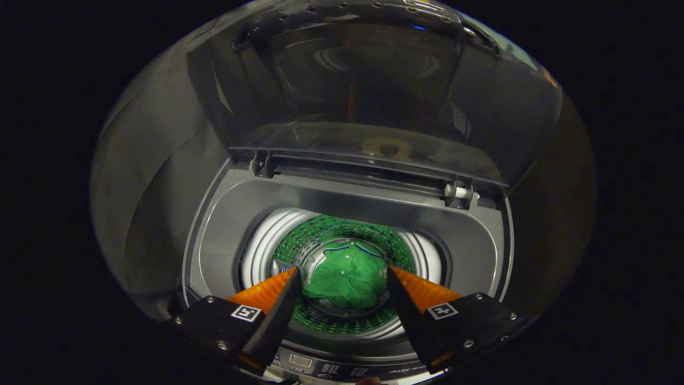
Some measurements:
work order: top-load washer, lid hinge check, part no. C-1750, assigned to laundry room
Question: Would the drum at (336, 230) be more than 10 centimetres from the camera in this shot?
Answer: Yes.

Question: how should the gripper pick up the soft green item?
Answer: pinch a fold and lift gently

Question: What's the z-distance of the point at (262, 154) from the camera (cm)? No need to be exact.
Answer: About 18 centimetres.

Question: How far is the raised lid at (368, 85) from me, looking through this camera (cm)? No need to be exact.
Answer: About 10 centimetres.

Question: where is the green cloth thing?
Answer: inside the washing machine drum

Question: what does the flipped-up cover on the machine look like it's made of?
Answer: it looks like dark, see-through plastic.

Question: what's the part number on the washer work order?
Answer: the part number is C-1750.

